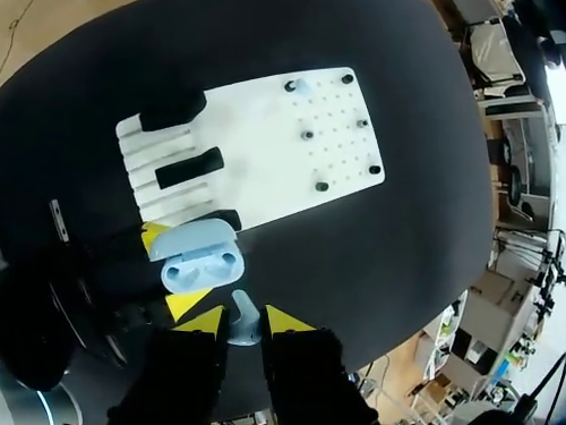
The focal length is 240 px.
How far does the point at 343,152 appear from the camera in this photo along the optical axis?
27.7 centimetres

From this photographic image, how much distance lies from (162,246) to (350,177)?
0.234 m

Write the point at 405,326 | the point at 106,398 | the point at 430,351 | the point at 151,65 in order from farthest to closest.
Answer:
the point at 430,351
the point at 405,326
the point at 106,398
the point at 151,65

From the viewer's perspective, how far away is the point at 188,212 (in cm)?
23.6

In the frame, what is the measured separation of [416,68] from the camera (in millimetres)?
306

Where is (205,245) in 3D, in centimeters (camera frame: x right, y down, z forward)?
(-3.8, 1.6, 11.4)

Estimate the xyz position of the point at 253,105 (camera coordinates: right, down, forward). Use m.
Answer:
(-0.030, -0.115, 0.240)

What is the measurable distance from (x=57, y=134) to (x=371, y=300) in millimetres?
491

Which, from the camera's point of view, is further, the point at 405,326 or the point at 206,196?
the point at 405,326

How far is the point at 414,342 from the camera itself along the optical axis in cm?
139.7

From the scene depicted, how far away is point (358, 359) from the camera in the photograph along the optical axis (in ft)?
1.158

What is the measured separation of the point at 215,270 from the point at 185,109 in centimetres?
15.6

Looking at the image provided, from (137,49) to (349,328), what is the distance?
0.481 m

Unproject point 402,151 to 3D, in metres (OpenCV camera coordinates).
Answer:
(0.175, -0.089, 0.311)

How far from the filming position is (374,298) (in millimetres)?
335

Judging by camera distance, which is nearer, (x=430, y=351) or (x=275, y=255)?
(x=275, y=255)

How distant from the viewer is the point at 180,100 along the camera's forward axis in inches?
7.66

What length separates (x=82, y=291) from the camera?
0.103m

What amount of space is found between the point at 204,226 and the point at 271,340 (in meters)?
0.066

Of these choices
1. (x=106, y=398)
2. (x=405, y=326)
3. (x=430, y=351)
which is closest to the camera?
(x=106, y=398)

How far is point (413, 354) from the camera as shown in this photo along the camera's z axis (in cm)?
143.0

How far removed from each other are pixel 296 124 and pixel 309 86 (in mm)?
52
